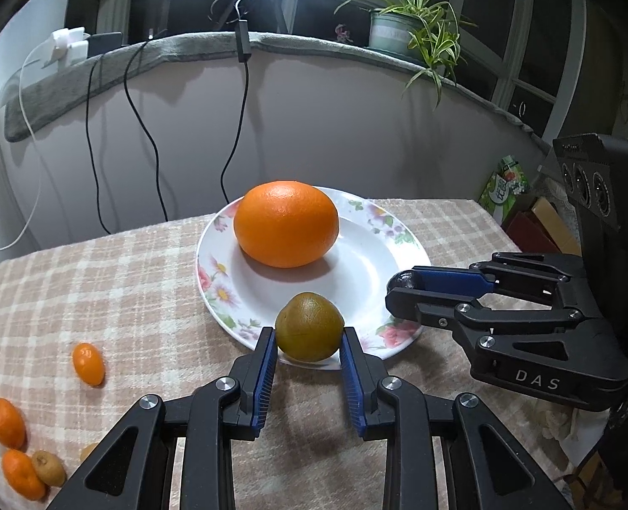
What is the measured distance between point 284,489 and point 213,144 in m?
0.424

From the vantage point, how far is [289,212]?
0.545 ft

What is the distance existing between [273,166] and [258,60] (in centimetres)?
18.8

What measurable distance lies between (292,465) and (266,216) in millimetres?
153

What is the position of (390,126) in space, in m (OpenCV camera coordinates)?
(0.148, -0.250, 0.442)

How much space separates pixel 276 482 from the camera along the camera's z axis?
0.098 meters

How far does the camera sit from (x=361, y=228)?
23.6 cm

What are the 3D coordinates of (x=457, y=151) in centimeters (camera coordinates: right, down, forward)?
(36.0, -26.3, 54.3)

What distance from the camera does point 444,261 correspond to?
10.04 inches

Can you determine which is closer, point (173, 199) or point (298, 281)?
point (298, 281)

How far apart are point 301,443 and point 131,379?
114 mm

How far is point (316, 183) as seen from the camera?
48.2cm

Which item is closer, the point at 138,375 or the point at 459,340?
the point at 459,340

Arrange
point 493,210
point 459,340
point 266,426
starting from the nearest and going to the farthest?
point 459,340
point 266,426
point 493,210

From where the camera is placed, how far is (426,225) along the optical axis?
0.300 m

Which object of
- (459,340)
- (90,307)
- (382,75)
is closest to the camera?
(459,340)

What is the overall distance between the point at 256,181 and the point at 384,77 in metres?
0.297

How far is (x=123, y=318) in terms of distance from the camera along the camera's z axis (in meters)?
0.149

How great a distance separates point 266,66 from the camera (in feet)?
0.976

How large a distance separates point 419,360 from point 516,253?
0.107 metres

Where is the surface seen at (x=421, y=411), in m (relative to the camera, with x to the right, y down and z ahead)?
(0.032, 0.045, 0.060)

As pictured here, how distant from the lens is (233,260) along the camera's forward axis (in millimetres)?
184

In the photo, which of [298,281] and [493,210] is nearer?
[298,281]
